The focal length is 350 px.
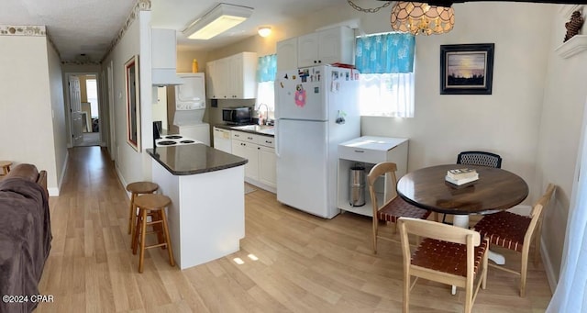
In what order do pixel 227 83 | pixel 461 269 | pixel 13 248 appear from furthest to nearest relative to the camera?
pixel 227 83 > pixel 461 269 > pixel 13 248

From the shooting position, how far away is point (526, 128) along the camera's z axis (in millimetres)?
3516

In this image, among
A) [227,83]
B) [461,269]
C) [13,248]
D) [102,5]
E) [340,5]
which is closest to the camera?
[13,248]

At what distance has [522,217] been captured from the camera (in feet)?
9.20

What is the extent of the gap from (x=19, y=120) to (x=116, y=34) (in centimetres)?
175

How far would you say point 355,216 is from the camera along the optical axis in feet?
13.4

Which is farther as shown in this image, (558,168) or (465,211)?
(558,168)

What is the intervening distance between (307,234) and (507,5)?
2.98 meters

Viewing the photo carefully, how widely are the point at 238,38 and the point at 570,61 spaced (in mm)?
5061

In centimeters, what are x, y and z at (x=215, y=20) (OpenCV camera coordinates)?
(-95, -167, 436)

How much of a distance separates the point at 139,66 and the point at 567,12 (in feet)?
12.3

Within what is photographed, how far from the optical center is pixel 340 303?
2424mm

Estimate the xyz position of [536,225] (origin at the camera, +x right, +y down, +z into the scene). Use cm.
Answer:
(169, 48, 247)

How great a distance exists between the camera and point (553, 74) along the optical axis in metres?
3.13

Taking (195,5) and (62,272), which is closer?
(62,272)

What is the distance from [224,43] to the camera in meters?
6.99

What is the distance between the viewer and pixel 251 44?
6.32m

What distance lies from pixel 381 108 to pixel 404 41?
79 cm

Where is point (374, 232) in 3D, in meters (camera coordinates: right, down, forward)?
(0.71, 0.67, 3.11)

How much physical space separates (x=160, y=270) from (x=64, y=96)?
26.8ft

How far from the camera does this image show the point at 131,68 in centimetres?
405

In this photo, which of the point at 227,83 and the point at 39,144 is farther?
the point at 227,83

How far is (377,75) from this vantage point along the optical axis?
13.8ft
